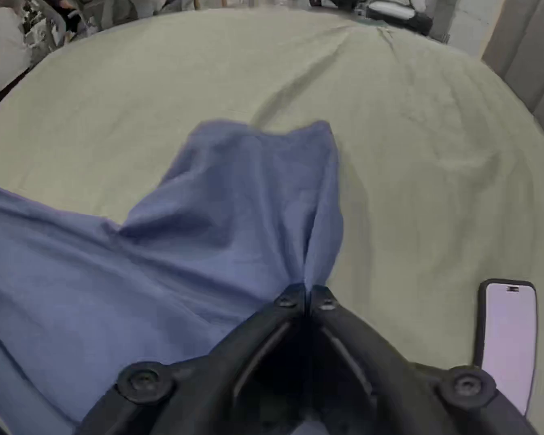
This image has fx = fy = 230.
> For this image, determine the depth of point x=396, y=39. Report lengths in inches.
Roughly 15.2 in.
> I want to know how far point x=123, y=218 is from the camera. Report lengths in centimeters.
About 17.6 cm from the camera.
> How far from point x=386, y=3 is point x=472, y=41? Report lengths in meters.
About 1.059 m.
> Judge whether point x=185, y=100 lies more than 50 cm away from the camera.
No.
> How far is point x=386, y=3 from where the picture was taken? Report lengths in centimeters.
141.2 cm from the camera.
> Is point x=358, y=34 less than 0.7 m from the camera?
Yes.
